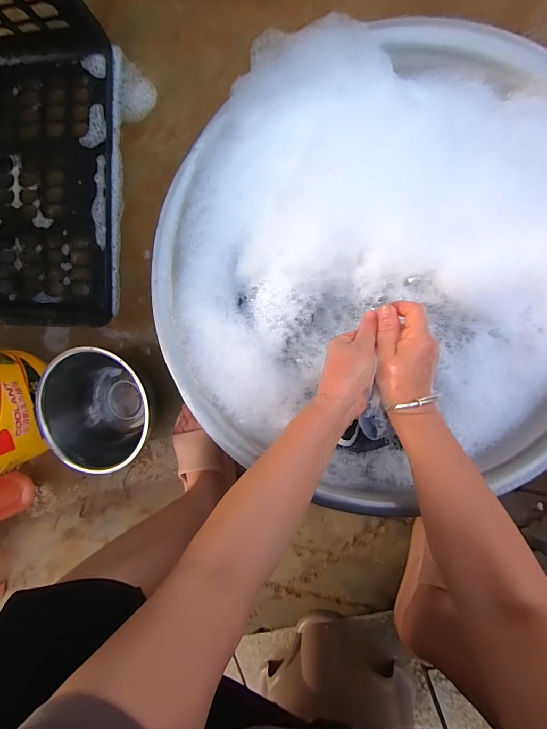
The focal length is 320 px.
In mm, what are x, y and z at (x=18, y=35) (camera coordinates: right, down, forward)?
(-434, -560, 549)

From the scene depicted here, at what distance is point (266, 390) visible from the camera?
1.369ft

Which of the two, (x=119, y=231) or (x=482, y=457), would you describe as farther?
(x=119, y=231)

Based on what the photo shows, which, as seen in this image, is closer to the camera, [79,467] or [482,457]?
[482,457]

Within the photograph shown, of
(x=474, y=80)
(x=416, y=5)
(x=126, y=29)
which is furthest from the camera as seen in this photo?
(x=126, y=29)

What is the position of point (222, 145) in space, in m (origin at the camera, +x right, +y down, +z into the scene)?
(-0.062, -0.263, 0.387)

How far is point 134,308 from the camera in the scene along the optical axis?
61.4 cm

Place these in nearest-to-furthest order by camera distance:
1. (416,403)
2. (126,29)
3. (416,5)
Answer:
(416,403), (416,5), (126,29)

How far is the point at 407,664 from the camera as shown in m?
0.53

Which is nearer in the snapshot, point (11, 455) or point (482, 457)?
point (482, 457)

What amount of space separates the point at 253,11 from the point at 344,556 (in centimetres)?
91.0

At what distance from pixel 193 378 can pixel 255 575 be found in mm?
237

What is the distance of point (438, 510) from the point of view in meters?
0.29

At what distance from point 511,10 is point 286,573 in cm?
95.4

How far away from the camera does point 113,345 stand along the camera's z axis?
61.1cm

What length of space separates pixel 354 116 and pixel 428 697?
0.86 metres

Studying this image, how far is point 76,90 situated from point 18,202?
225mm

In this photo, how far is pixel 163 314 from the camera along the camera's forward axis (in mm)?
419

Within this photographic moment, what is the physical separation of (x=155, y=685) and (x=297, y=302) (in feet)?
1.18

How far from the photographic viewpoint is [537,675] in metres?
0.19

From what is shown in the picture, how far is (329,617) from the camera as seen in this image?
53.8 cm

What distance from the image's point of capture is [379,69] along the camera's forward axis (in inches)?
13.56

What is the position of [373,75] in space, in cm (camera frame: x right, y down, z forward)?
(10.7, -31.0, 34.5)
